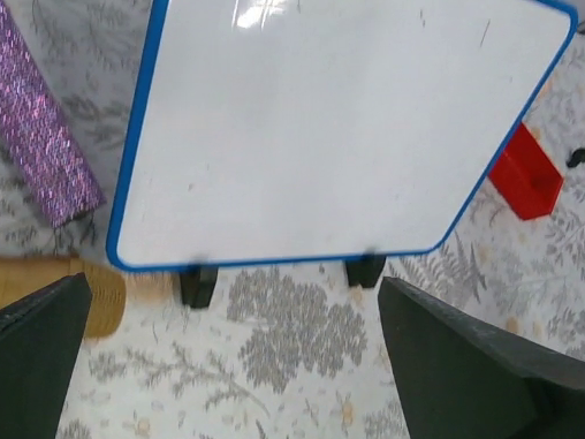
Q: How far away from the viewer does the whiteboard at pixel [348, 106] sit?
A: About 0.301 m from the camera.
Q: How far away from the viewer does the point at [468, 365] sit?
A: About 0.095 m from the camera.
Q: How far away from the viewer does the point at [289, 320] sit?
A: About 0.374 m from the camera.
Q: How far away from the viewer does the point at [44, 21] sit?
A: About 0.316 m from the camera.
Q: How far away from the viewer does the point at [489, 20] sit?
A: About 0.317 m from the camera.
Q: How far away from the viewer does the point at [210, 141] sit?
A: About 0.265 m from the camera.
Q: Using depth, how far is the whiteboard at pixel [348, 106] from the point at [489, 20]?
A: Somewhere around 0.104 m.
